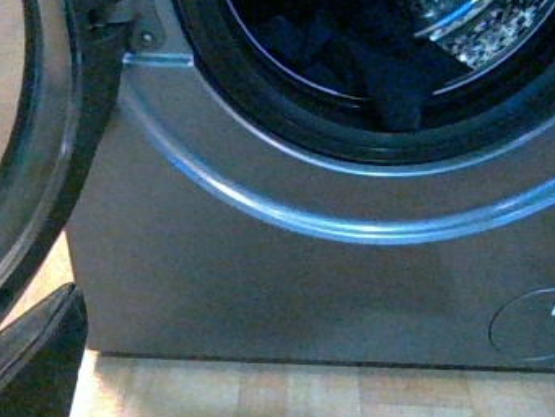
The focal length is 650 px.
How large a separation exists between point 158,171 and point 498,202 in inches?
12.44

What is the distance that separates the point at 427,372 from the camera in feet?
2.46

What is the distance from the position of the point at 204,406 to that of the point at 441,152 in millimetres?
372

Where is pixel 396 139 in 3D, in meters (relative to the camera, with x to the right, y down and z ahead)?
(0.110, -0.064, 0.601)

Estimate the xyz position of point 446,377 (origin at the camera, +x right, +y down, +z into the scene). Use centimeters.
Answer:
(19.3, 19.2, 74.5)

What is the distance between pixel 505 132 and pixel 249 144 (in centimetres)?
22.9

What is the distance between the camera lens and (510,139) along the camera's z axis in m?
0.57

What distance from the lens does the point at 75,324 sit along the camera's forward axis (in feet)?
0.31

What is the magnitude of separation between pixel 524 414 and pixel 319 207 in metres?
0.33

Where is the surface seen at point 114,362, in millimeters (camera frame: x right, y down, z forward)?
(-187, 176, 753)

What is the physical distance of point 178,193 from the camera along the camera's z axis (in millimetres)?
616

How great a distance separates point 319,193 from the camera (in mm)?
599

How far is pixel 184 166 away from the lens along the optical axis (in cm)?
57.4

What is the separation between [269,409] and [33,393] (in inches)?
25.96

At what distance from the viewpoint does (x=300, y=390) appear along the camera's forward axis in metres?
0.73

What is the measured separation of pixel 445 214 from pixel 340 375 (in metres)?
0.25

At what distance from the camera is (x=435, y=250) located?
654 mm

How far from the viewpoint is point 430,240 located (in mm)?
622
